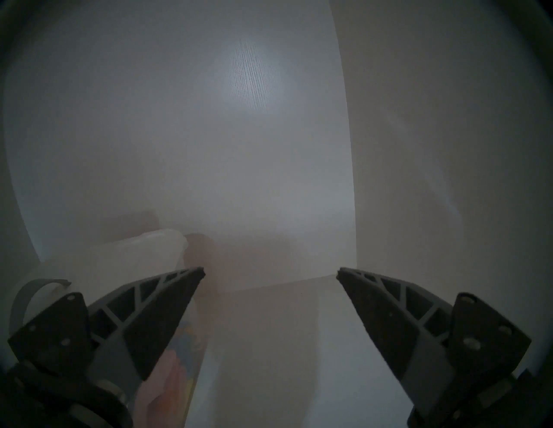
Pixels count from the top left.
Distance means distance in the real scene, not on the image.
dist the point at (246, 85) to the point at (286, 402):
22 inches
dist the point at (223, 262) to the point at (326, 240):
11 inches
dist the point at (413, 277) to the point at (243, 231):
14 inches
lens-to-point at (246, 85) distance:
16 inches
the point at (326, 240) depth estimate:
21 inches
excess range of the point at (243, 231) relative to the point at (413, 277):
8 inches
